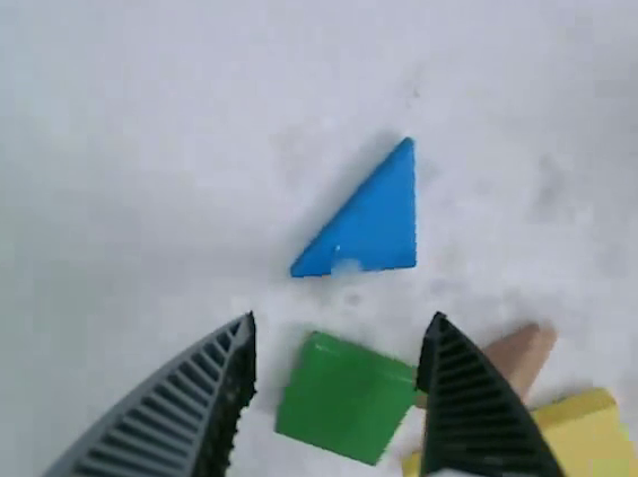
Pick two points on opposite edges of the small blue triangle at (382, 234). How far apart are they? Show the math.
Actual size ≈ 2.5 cm
Edge pixels: (345, 202), (416, 264)
Apparent size = √((416 − 345)² + (264 − 202)²) = 94 px
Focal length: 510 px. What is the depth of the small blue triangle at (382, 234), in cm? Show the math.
Depth = focal length × actual size / apparent size = 510 × 2.5 / 94 = 13.6 cm
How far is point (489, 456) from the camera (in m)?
0.082
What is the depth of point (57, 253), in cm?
14.1
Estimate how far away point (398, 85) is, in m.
0.122
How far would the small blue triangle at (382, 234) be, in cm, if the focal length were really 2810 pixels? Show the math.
Depth = focal length × actual size / apparent size = 2810 × 2.5 / 94 = 74.7 cm
